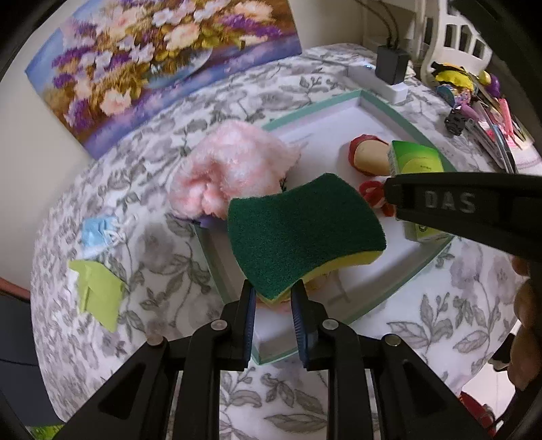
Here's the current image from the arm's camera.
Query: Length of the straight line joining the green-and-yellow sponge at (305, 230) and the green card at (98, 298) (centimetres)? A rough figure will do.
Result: It's about 33 centimetres.
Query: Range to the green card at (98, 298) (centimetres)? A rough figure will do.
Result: It's about 23 centimetres away.
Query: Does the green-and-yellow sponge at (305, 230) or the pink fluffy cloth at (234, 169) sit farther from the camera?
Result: The pink fluffy cloth is further away.
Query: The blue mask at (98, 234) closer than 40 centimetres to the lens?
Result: yep
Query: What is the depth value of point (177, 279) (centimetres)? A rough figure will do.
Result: It's 22 centimetres away.
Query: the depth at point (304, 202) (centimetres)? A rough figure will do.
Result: 13 centimetres, roughly.
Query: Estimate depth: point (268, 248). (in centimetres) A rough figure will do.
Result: It's roughly 12 centimetres from the lens.
